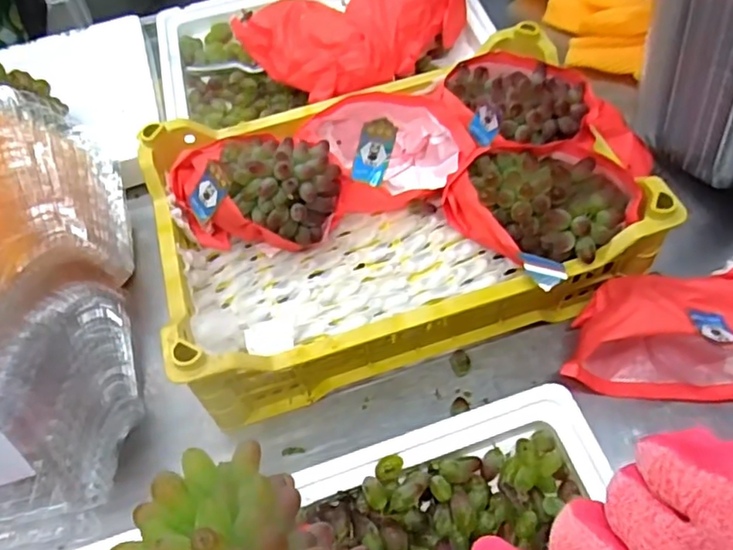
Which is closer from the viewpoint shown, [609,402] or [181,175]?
[609,402]

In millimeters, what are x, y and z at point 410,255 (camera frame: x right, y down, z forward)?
(45, -20, 600)

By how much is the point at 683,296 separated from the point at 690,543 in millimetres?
437

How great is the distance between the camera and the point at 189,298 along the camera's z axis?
0.546m

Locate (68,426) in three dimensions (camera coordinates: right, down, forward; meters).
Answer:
(-0.216, 0.110, 0.424)

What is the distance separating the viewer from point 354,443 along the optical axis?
55.5 centimetres

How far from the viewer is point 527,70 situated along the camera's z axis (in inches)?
24.47

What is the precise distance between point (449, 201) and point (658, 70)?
0.288 m

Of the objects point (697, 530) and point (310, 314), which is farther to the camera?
point (310, 314)

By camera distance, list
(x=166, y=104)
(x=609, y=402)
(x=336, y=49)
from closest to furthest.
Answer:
(x=609, y=402)
(x=336, y=49)
(x=166, y=104)

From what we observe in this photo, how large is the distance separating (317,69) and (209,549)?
22.67 inches

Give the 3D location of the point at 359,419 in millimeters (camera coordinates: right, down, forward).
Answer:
(-7, 139, 566)

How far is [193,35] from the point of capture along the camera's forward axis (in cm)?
86.6

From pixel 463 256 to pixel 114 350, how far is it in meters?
0.344

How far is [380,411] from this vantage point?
57.1cm

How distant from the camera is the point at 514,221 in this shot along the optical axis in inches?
21.39

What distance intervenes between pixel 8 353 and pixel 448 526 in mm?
346

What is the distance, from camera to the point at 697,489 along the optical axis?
0.441 ft

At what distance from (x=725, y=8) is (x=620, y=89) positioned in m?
0.216

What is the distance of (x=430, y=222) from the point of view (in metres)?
0.616

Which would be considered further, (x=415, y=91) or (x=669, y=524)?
(x=415, y=91)

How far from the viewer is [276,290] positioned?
58.5 centimetres

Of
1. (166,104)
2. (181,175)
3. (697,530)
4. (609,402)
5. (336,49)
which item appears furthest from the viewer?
(166,104)
